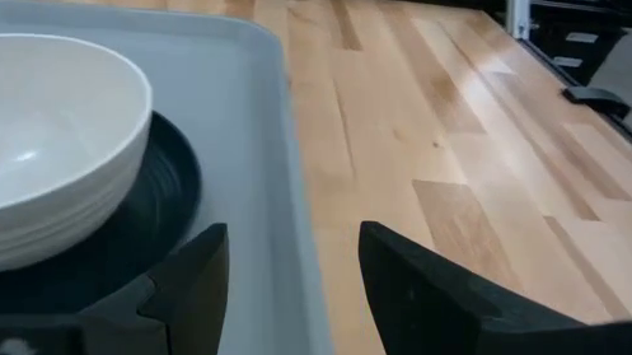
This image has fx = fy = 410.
<question>The dark round plate at column 169, row 178 sideways from the fingers: how far?</question>
<answer>68 mm left</answer>
<question>How much approach distance remains between the fingertips and the dark round plate at column 169, row 178?</question>
<answer>about 144 mm</answer>
